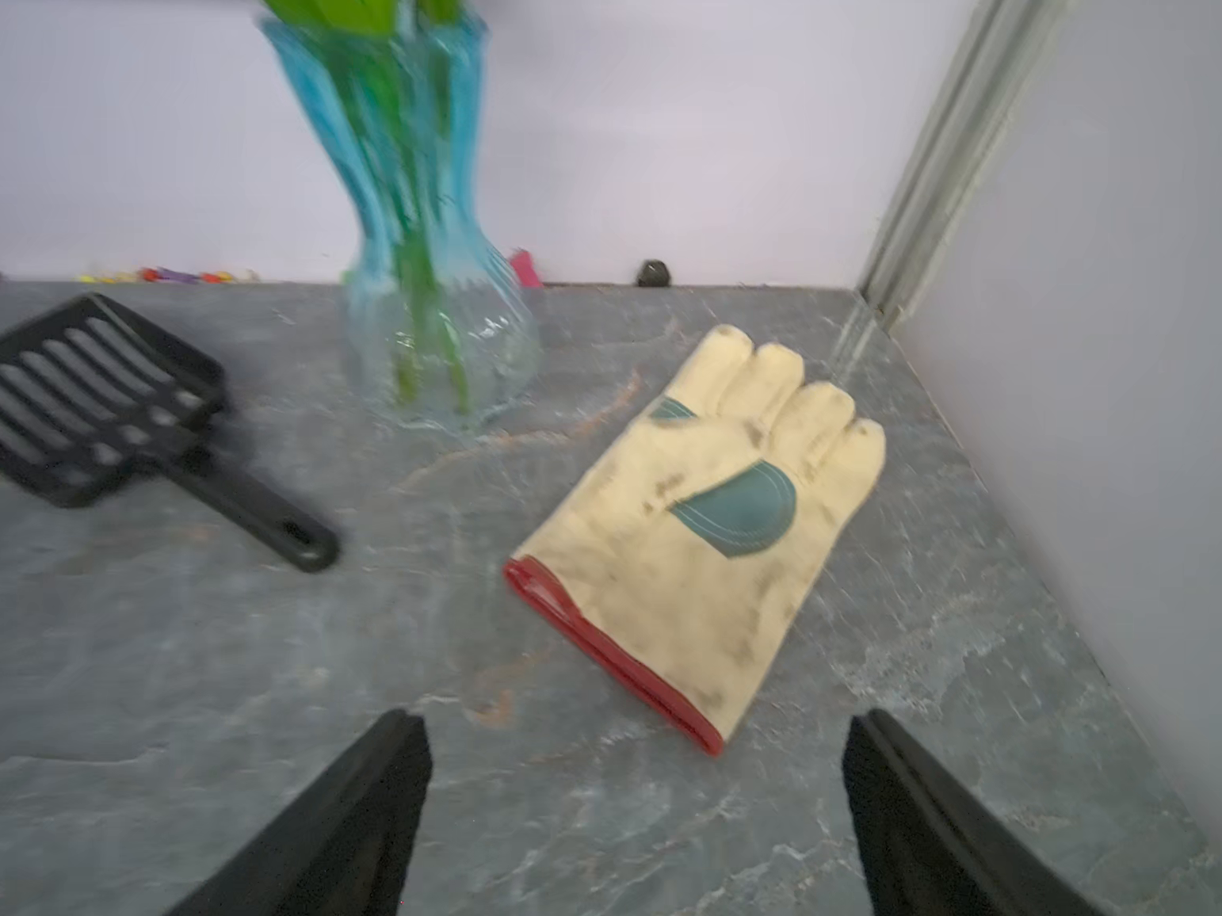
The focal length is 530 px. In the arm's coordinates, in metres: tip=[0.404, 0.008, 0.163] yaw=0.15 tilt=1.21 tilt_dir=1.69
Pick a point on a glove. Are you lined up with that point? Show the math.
Glove: pixel (696, 513)
Where the gripper would land, going straight down: (596, 863)
Gap right in the image ≈ 0.047 m
Gap up in the image ≈ 0.142 m
Image right, in the arm's axes = (cos(yaw), sin(yaw)) = (cos(0.15), sin(0.15)) = (0.989, 0.149)
Image up, in the arm's axes = (-sin(yaw), cos(yaw)) = (-0.149, 0.989)
Move = gap right × image right + gap up × image up = 0.047 × (0.989, 0.149) + 0.142 × (-0.149, 0.989) = (0.025, 0.147) m
Target = tip + move = (0.404, 0.008) + (0.025, 0.147) = (0.429, 0.155) m
Distance to move = √(0.025² + 0.147²) = 0.149 m
Lined up (within 0.02 m)? 0.149 ≥ 0.02, so no
